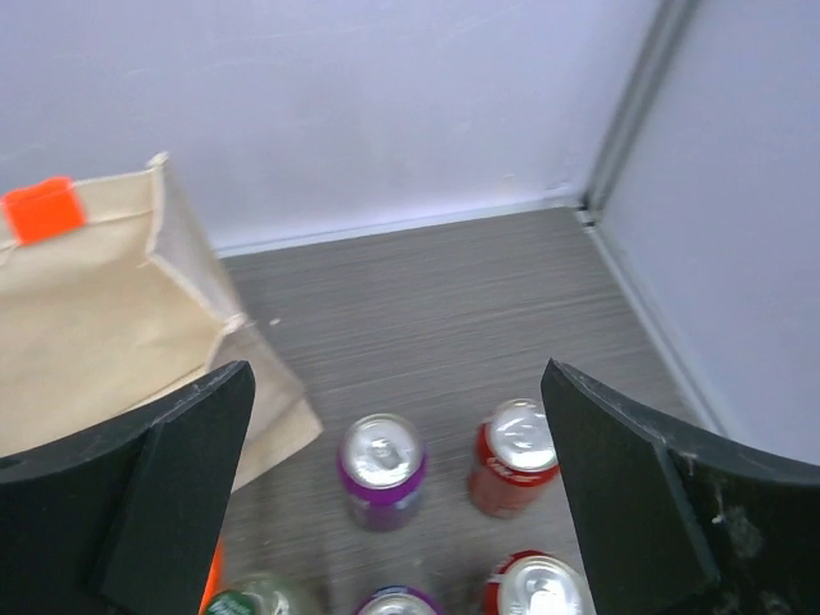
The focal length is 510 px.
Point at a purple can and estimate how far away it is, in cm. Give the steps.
Location: (382, 458)
Endpoints: (338, 472), (424, 472)
Size in pixels = 424 - 338 = 86 px
Real size ≈ 5.9 cm
Depth = focal length * real size / size in pixels = 510 * 5.9 / 86 = 35.0 cm
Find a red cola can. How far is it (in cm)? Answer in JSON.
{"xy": [531, 583], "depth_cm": 29.9}
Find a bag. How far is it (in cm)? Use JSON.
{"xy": [121, 304], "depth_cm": 39.6}
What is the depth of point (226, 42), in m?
0.442
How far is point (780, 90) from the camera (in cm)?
40.7
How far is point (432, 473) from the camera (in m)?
0.451
